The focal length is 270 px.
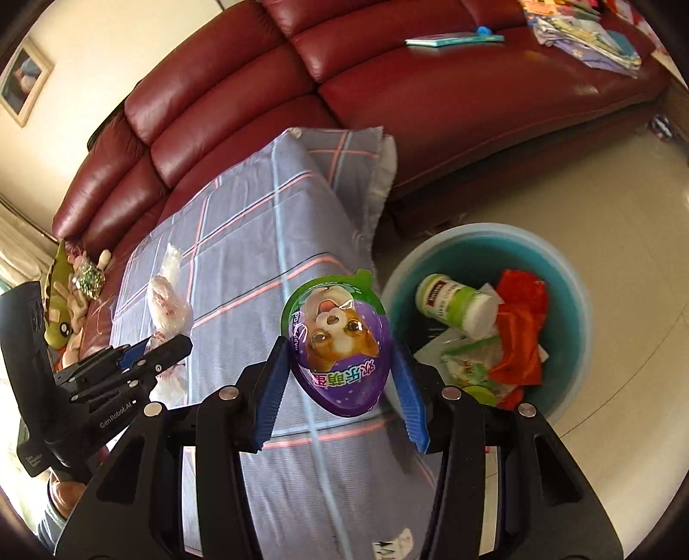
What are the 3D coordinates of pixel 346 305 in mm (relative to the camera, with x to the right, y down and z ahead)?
(2, 12, 111)

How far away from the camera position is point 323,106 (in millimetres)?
647

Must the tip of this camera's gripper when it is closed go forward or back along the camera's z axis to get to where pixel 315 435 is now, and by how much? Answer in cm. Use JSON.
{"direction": "forward", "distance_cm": 5.8}

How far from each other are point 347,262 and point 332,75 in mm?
802

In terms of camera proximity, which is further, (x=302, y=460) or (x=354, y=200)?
(x=354, y=200)

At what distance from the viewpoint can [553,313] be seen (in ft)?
0.782

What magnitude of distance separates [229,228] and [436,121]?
1.358ft

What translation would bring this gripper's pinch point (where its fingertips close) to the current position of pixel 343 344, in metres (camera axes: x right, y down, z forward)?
(0.000, -0.010, -0.028)

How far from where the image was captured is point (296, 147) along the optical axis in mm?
395

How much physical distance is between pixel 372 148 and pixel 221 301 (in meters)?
0.352

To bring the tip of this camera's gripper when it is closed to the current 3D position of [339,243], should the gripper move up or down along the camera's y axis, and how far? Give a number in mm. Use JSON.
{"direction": "up", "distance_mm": 76}

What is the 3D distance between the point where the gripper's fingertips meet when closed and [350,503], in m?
0.137

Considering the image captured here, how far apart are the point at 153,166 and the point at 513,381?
129.8 centimetres

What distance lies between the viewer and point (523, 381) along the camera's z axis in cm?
24.0

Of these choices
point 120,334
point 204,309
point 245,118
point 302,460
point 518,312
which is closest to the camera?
point 302,460

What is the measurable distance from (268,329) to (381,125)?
0.427m

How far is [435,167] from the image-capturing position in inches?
17.45

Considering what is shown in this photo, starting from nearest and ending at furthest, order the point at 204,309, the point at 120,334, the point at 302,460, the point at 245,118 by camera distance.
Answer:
the point at 302,460, the point at 204,309, the point at 120,334, the point at 245,118

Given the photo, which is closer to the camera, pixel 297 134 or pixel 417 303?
pixel 417 303

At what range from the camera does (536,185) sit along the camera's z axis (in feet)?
2.173

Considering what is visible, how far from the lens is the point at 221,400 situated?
0.068m

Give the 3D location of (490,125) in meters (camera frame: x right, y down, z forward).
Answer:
(0.293, -0.297, 0.393)

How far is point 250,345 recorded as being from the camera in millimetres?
254

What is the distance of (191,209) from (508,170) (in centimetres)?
72.9

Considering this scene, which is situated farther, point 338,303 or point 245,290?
point 245,290

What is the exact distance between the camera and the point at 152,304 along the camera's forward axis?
18.3 centimetres

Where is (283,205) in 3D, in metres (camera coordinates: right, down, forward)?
(-0.074, -0.094, 0.330)
